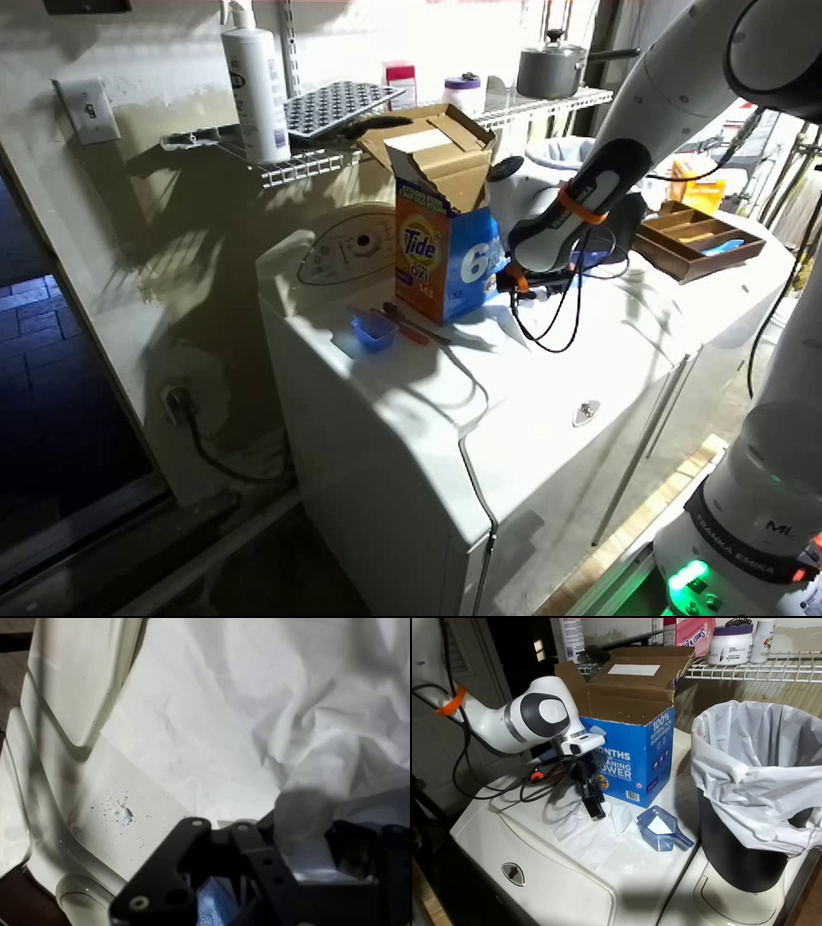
The surface at (7, 712) and the sheet @ (247, 708) are 2.07 m apart.
Measured from the camera, the closer of the surface at (110, 680) and the surface at (262, 774) is the surface at (262, 774).
A straight line from the surface at (262, 774) to the surface at (72, 842) would be 0.24 m long.
Subtracting the depth of the surface at (402, 717) from that of the surface at (148, 814) gives 0.13 m.
Of the surface at (7, 712) and the sheet @ (247, 708), the camera is farther from the surface at (7, 712).
How much farther the surface at (72, 842) is than the surface at (137, 758) from the camera: 0.11 m.
